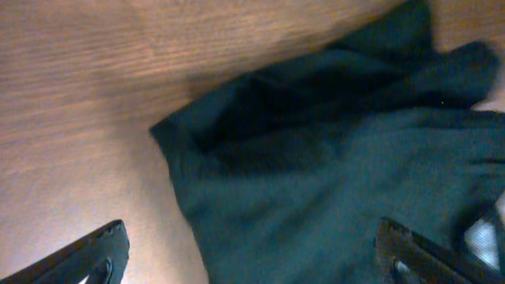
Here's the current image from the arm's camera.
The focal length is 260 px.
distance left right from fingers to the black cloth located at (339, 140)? 6.9 cm right.
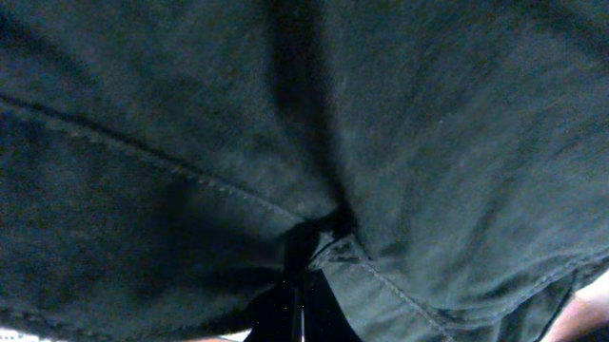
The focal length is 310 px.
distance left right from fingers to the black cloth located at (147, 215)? 3.7 cm left.
